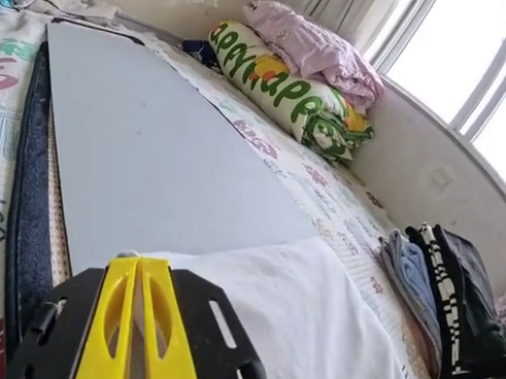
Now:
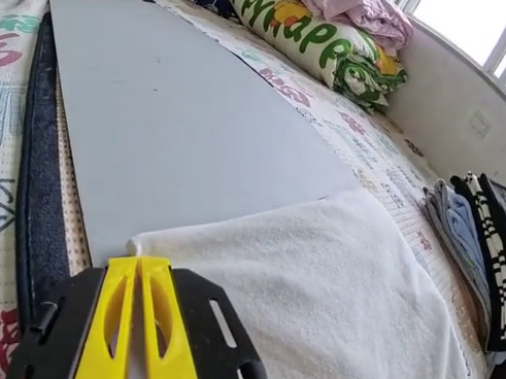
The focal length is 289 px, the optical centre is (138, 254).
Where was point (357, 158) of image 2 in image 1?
[316, 208]
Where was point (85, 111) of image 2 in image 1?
[74, 146]
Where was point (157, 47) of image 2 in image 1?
[143, 91]
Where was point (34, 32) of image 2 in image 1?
[31, 60]
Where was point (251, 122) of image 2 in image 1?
[222, 170]
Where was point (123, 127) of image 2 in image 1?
[107, 164]
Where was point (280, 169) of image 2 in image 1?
[245, 215]
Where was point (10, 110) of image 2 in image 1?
[5, 135]
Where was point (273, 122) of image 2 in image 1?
[242, 171]
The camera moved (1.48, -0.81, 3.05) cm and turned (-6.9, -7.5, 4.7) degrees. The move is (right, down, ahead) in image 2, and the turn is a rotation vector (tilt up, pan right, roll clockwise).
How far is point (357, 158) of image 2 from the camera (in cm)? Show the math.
Same point in image 1: (316, 208)
Lens distortion: too large to triangulate
Depth by eye ≈ 57.2 cm
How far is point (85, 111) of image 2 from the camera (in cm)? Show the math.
Same point in image 1: (74, 146)
Lens distortion: too large to triangulate
Depth by eye ≈ 35.3 cm
